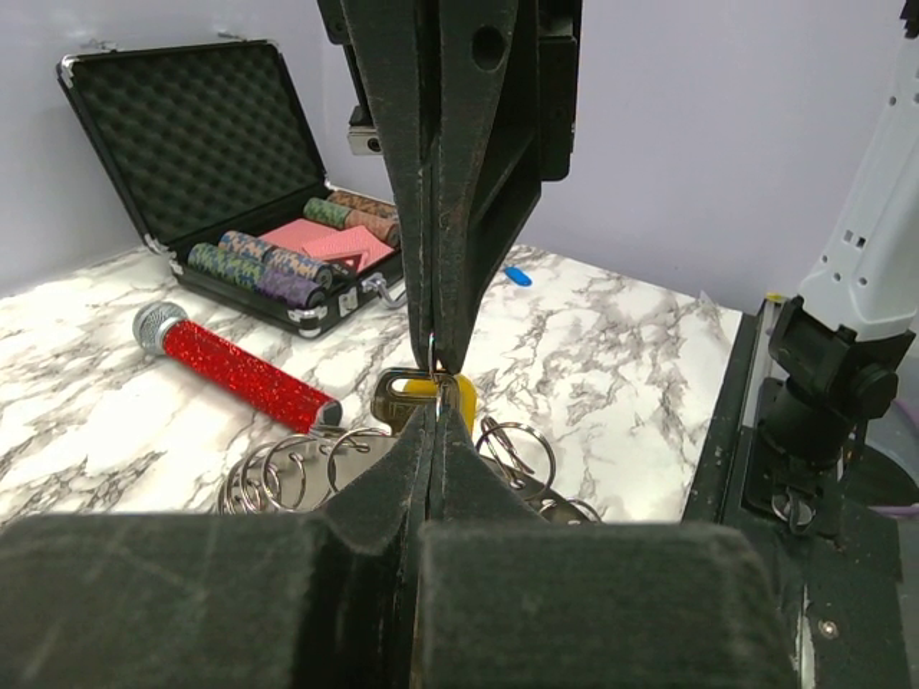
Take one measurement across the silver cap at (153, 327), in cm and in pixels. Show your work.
Real size ~ 4.7 cm
Opposite edges: (141, 346), (170, 303)
Size in the image = sqrt((170 - 141)**2 + (346 - 303)**2) = 52 px
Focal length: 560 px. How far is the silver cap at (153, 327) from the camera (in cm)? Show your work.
Distance from the camera = focal length * real size / size in the image = 560 * 4.7 / 52 = 50.6 cm
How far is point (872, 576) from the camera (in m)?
0.41
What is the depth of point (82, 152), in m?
0.64
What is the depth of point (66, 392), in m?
0.49
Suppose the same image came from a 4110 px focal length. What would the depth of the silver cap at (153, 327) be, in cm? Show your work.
Distance from the camera = focal length * real size / size in the image = 4110 * 4.7 / 52 = 371.5 cm
